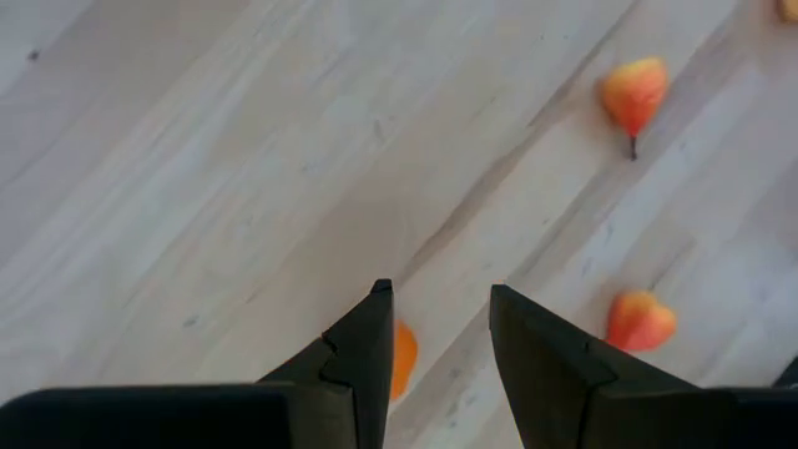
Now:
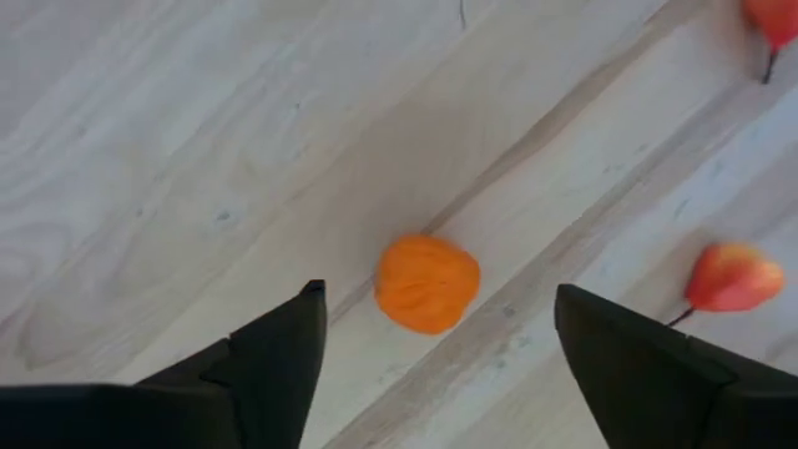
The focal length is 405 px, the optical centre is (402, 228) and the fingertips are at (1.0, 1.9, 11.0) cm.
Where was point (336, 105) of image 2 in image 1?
[281, 215]
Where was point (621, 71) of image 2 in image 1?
[514, 165]
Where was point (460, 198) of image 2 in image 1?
[396, 281]
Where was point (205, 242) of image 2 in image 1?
[176, 345]
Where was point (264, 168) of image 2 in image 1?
[225, 275]
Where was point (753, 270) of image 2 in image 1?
[650, 314]
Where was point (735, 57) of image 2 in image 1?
[604, 144]
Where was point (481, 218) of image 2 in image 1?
[416, 296]
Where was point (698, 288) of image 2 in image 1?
[615, 334]
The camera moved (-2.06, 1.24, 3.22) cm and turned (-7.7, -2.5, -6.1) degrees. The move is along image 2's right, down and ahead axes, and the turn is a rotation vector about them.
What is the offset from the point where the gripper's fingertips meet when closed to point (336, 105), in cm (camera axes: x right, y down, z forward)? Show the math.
Match in image 1: (281, 215)
Lens distortion: small
Corrected for the turn = (281, 215) rotated by (7.7, 2.5, 6.1) degrees = (303, 149)
Shift in y = 149 − 105 = 44 px
Pixels from centre = 149 − 228 = -79 px
Depth = (focal length × move down − pixels from centre × move ahead) ÷ shift = (405 × 1.24 − (-79) × 3.22) ÷ 44 = (502.2 − (-254.38)) ÷ 44 = 756.58 ÷ 44 = 17.2 cm
Right of the camera = (x − centre x) × depth ÷ focal length = (336 − 402) × 17.2 ÷ 405 = -2.8 cm
Down from the camera = (y − centre y) × depth ÷ focal length = (105 − 228) × 17.2 ÷ 405 = -5.2 cm
Offset = (right, down, depth) − fingertips = (-2.8, -5.2, 17.2) − (1.0, 1.9, 11.0) = (-3.8, -7.1, 6.2) cm
Is that point where the fingertips would close? no
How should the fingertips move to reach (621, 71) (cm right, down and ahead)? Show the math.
Match in image 1: (514, 165)
Lens distortion: small
Corrected for the turn = (514, 165) rotated by (7.7, 2.5, 6.1) degrees = (546, 120)
Shift in x = 546 − 621 = -75 px
Pixels from centre = 546 − 402 = 144 px
Depth = (focal length × move right − pixels from centre × move ahead) ÷ shift = (405 × (-2.06) − 144 × 3.22) ÷ (-75) = (-834.3 − 463.68) ÷ (-75) = -1297.98 ÷ (-75) = 17.3 cm
Right of the camera ≈ 9.5 cm
Down from the camera ≈ -6.8 cm
Offset = (right, down, depth) − fingertips = (9.5, -6.8, 17.3) − (1.0, 1.9, 11.0) = (8.5, -8.7, 6.3) cm
Is that point where the fingertips would close? no
